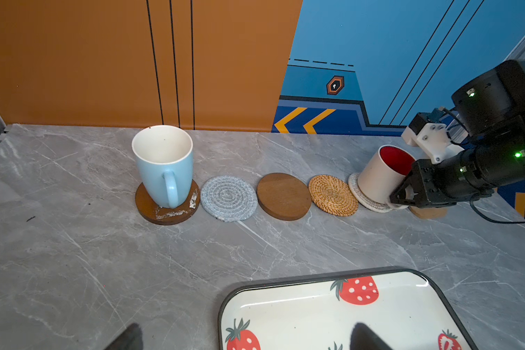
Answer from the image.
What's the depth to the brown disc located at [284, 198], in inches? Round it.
18 in.
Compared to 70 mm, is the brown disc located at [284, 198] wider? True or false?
True.
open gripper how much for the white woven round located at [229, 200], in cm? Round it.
11 cm.
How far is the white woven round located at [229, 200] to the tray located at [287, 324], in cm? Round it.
22 cm.
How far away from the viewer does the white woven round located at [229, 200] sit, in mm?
432 mm.
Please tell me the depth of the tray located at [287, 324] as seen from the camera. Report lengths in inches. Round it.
13 in.
